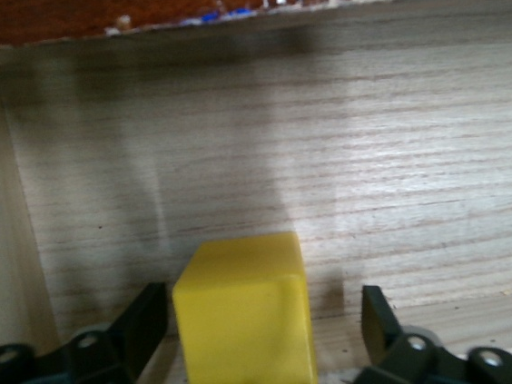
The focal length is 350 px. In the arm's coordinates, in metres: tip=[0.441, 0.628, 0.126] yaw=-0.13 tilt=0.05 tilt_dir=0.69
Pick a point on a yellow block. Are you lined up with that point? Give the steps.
Yellow block: at (241, 300)
Spot straight below the gripper: (267, 295)
Error right in the image: about -0.009 m
Error up in the image: about 0.015 m
Image right, in the arm's axes = (cos(yaw), sin(yaw)) = (cos(-0.13), sin(-0.13)) = (0.992, -0.130)
Image up, in the arm's axes = (-sin(yaw), cos(yaw)) = (0.130, 0.992)
Move = error right * image right + error up * image up = -0.009 * (0.992, -0.130) + 0.015 * (0.130, 0.992) = (-0.007, 0.016) m
New position = tip + move = (0.441, 0.628) + (-0.007, 0.016) = (0.434, 0.644) m
Length of the move = sqrt((-0.007)^2 + 0.016^2) = 0.017 m
Lined up (within 0.02 m)? 0.017 < 0.02, so yes
